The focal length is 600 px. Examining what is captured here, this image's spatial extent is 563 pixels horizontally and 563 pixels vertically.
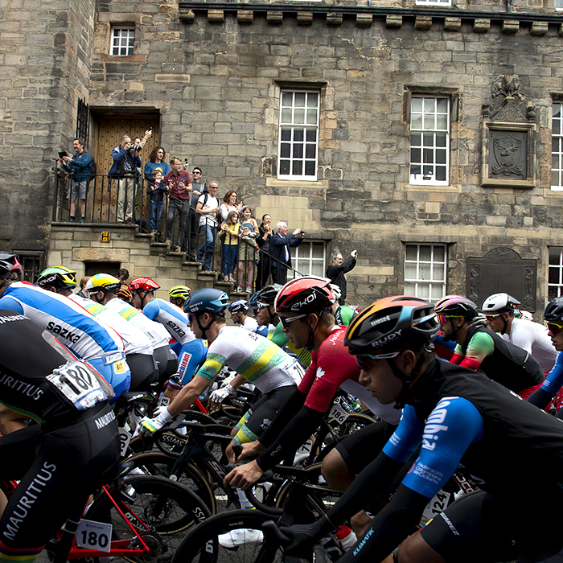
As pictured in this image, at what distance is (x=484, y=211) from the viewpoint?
17172mm

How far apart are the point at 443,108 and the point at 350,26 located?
3578 mm

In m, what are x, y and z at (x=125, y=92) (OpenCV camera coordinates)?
(-4.44, -5.38, 17.16)

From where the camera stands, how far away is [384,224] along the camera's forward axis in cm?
1698

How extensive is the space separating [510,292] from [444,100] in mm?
5913

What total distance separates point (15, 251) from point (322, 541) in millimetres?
13996

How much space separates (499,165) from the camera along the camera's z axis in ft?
56.9

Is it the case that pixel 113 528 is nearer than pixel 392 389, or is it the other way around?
pixel 392 389

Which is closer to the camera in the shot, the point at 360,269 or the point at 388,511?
the point at 388,511

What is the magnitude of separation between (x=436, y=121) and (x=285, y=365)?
14345mm

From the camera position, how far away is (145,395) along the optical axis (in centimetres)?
566

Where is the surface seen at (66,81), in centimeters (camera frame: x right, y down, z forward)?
(-558, -518, 1567)

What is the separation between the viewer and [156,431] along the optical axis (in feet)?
14.8

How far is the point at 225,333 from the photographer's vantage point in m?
4.96

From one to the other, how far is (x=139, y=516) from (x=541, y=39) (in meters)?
18.0

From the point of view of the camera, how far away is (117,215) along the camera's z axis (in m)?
15.0

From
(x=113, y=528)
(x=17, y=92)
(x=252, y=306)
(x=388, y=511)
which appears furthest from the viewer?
(x=17, y=92)

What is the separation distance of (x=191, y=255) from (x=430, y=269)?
691cm

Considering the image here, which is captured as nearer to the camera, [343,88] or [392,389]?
[392,389]

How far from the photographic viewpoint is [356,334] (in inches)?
102

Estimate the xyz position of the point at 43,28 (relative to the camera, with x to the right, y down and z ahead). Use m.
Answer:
(-6.17, -6.55, 15.65)

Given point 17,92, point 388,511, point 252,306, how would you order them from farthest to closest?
point 17,92
point 252,306
point 388,511

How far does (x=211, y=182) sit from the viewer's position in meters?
14.9
